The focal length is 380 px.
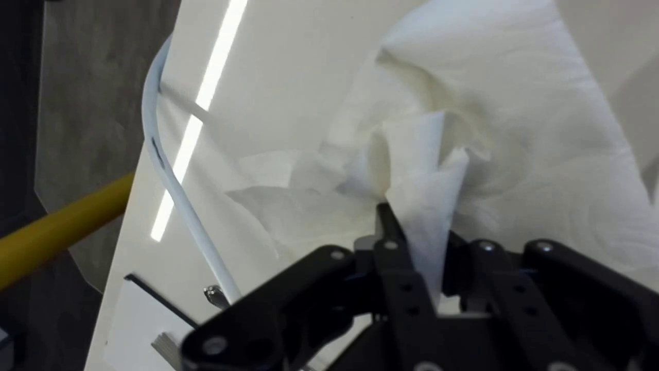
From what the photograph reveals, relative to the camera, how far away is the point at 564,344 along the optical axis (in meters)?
0.075

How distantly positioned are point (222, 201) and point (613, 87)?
0.266m

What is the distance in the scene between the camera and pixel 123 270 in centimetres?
42.0

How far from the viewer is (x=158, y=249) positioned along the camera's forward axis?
14.93 inches

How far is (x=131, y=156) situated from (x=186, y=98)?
5.362 ft

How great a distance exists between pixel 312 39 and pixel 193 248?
0.230m

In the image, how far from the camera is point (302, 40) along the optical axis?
23.0 centimetres

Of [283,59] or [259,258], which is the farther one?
[259,258]

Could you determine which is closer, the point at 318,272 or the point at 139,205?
the point at 318,272

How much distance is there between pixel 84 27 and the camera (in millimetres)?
1494

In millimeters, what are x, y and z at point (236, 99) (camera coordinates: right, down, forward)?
(-66, -61, 263)

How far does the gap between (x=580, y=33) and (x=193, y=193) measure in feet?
0.931

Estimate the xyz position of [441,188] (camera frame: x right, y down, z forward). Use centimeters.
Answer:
(3.9, 0.0, 13.3)

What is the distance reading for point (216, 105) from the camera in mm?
272

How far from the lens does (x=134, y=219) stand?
37.4cm

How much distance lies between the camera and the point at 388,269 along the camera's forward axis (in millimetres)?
110

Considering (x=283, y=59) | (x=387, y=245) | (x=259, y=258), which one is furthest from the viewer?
(x=259, y=258)
